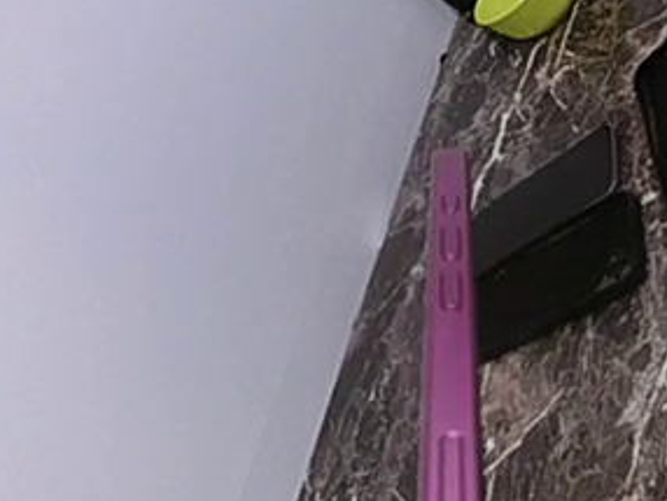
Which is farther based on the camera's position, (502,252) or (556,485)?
(502,252)

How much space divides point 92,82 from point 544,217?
413 mm

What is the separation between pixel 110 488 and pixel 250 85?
40.3 centimetres

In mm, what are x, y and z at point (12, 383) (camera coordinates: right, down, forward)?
(-251, 104, 588)

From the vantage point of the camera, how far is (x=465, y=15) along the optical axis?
0.97m

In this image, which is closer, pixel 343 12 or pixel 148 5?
pixel 148 5

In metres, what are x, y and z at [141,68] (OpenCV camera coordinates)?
(-0.181, -0.166, 0.719)

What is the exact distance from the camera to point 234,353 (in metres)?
0.69

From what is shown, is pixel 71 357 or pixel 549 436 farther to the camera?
pixel 71 357

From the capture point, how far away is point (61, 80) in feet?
2.21

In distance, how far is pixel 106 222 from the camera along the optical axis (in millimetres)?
665

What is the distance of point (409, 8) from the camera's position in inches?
36.53

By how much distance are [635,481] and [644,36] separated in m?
0.35

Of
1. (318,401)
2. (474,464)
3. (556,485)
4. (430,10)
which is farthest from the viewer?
(430,10)

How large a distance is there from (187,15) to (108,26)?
8.6cm

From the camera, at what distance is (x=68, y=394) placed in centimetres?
61.0

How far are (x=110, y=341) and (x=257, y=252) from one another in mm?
164

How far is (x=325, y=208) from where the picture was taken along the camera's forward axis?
30.96 inches

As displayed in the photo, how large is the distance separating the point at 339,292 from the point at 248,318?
0.10m

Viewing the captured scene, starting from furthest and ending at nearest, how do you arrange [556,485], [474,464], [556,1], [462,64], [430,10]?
[430,10] > [462,64] > [556,1] > [556,485] > [474,464]

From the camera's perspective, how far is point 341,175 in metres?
0.81

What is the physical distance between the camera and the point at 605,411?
1.355ft

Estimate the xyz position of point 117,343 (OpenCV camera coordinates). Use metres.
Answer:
(-0.178, 0.077, 0.643)
